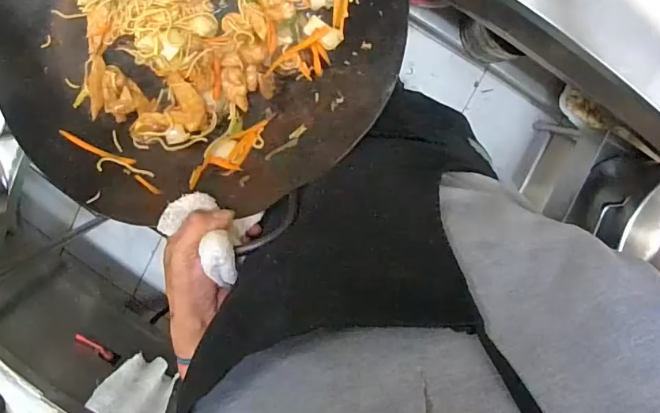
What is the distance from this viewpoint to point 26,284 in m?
1.020

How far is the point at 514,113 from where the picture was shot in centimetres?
135.8

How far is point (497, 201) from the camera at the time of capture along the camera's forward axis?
13.42 inches

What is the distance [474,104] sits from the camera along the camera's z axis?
4.454 feet

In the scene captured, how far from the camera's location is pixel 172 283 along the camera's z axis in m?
0.401

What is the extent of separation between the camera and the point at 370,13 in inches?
17.85

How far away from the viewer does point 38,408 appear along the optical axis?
65.0cm

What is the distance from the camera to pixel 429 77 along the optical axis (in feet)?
4.436

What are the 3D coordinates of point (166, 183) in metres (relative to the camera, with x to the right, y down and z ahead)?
(-0.161, -0.020, 0.462)

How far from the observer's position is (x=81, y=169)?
1.451 ft
